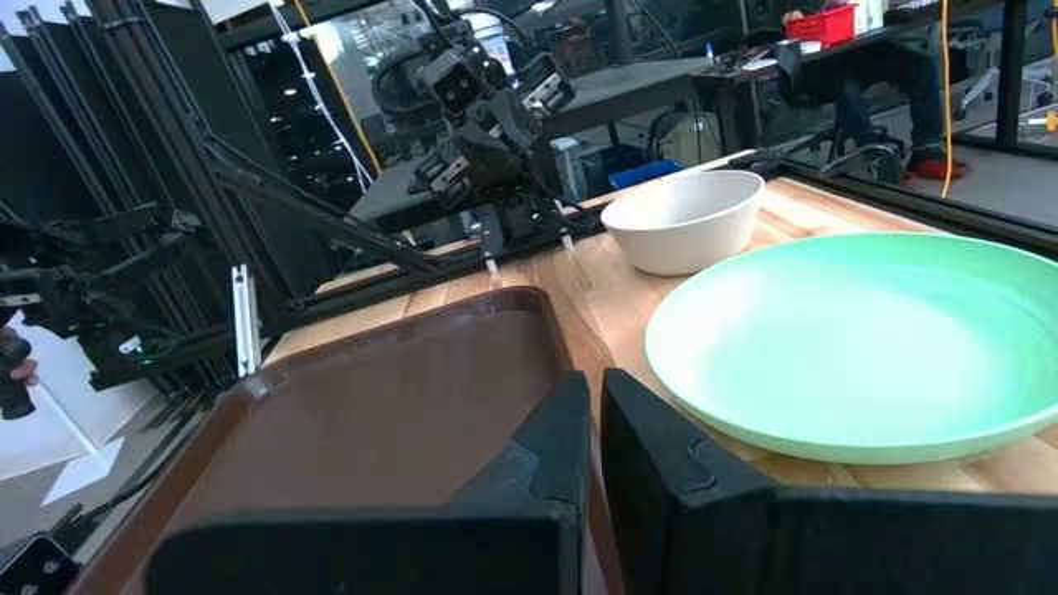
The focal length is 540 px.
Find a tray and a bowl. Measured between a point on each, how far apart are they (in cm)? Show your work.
Tray: at (366, 423), depth ≈ 46.4 cm
Bowl: at (700, 223), depth ≈ 49.6 cm
Difference in the image plane ≈ 34.9 cm
Depth difference = 49.6 - 46.4 = 3.2 cm
Total distance = sqrt(difference in the image plane^2 + depth difference^2) = sqrt(34.9^2 + 3.2^2) = 35.0 cm
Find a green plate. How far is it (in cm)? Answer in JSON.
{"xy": [857, 347], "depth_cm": 36.1}
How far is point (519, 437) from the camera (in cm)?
7.5
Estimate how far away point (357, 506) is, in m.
0.368
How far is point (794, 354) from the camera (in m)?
0.373
